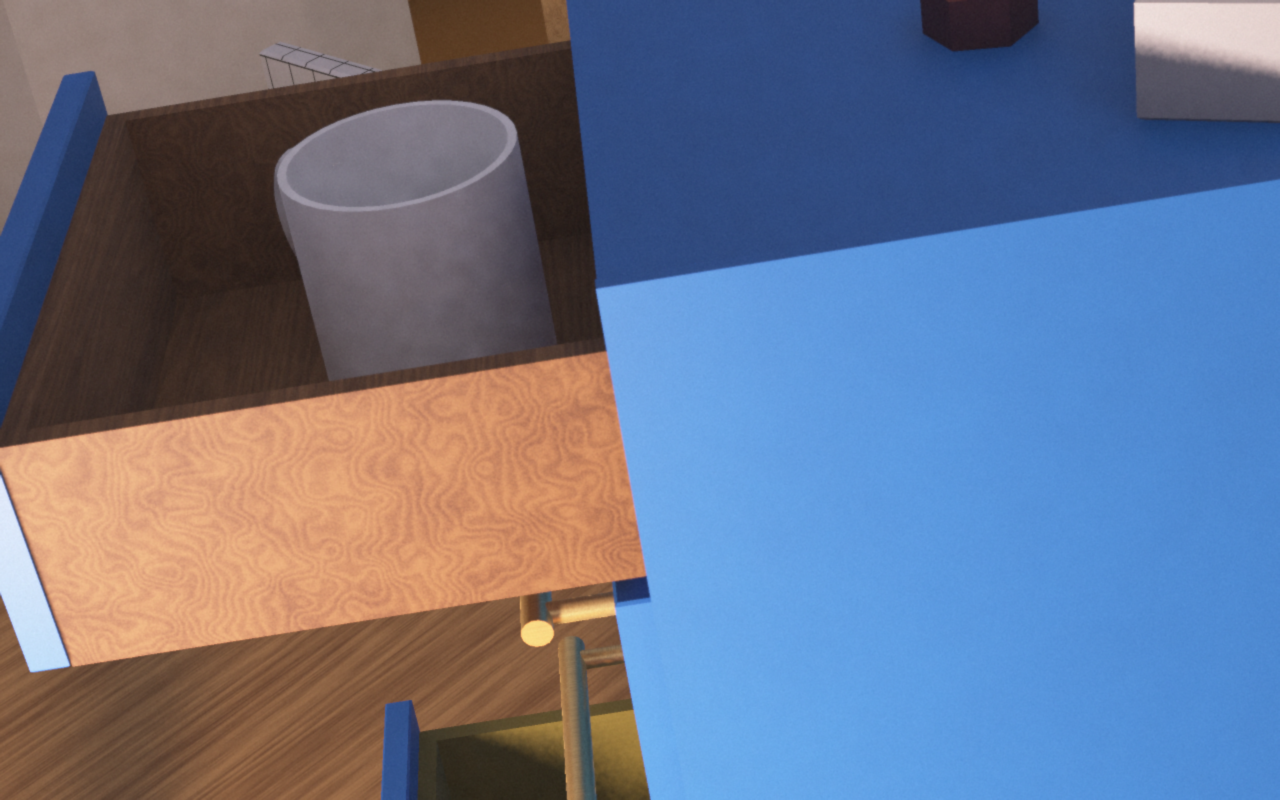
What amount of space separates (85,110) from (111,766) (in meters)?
0.61

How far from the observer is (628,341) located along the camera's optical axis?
597 mm

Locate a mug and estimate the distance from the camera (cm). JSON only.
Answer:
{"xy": [417, 251], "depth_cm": 69.1}

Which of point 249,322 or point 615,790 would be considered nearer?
point 249,322

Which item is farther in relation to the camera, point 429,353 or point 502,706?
point 502,706

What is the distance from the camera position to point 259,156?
2.661ft

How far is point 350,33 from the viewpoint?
3.60 meters

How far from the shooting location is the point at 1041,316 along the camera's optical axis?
602 millimetres

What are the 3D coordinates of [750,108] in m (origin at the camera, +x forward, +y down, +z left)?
(0.671, -0.090, -0.034)

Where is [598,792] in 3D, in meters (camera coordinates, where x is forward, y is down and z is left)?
(0.988, 0.179, 0.019)

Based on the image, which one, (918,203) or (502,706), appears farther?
(502,706)

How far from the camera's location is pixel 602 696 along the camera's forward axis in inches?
50.06

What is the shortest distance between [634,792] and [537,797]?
0.04 meters

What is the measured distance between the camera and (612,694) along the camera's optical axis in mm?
1272

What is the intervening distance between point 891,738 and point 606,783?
32.8cm

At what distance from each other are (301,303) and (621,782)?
0.959ft

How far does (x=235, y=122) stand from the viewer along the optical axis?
0.80m

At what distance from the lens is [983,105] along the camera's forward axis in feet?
2.13
